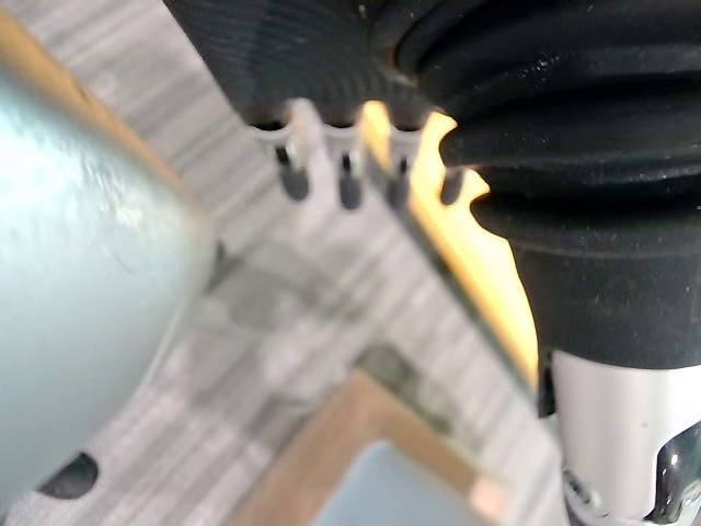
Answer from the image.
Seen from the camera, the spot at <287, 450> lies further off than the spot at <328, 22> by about 55 cm.
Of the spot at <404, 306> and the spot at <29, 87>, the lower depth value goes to the spot at <29, 87>.
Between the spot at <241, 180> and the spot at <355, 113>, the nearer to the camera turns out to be the spot at <355, 113>.
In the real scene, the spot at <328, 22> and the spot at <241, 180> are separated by 53 cm, point to point.
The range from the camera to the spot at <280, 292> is 59 cm.
